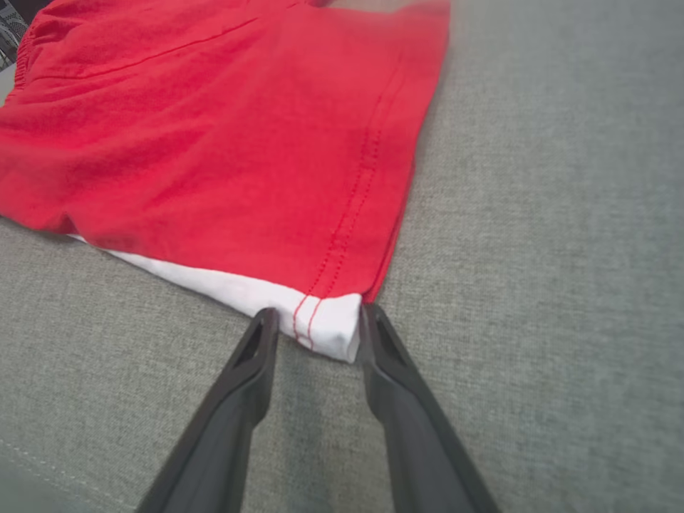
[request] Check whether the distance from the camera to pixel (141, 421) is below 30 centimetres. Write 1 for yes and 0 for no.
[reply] 1
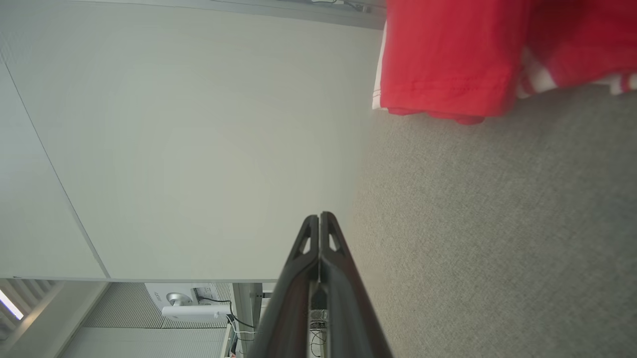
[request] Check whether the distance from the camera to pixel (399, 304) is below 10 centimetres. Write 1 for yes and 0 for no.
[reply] 0
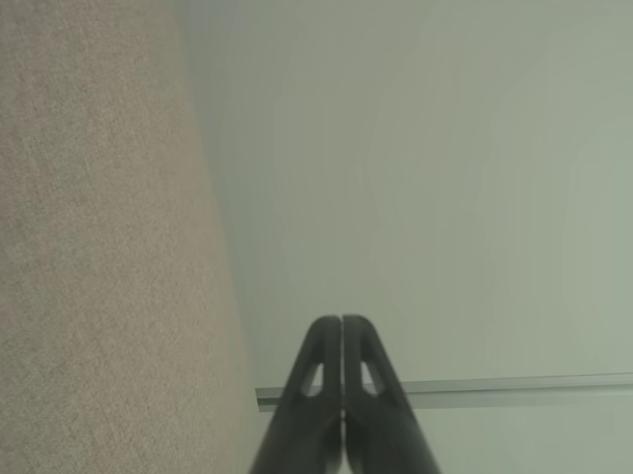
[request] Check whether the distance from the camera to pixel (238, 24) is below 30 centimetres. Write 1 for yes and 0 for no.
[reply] 0
